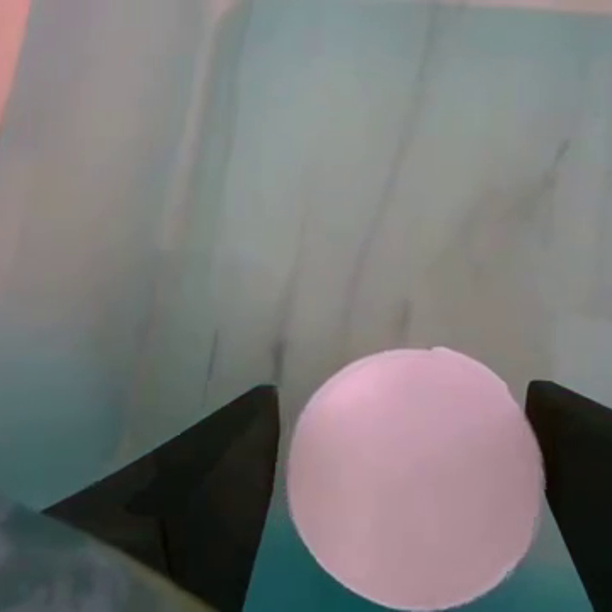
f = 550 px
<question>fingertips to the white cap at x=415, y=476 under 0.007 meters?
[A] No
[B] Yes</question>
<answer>A</answer>
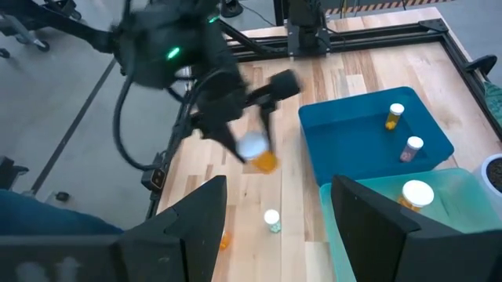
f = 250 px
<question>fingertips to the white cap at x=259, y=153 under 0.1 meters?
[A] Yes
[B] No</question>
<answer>B</answer>
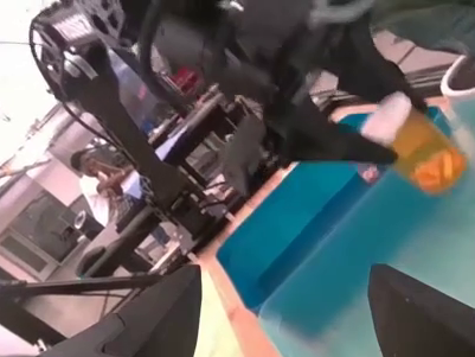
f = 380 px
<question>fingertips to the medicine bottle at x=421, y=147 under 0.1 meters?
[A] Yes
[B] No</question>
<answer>B</answer>
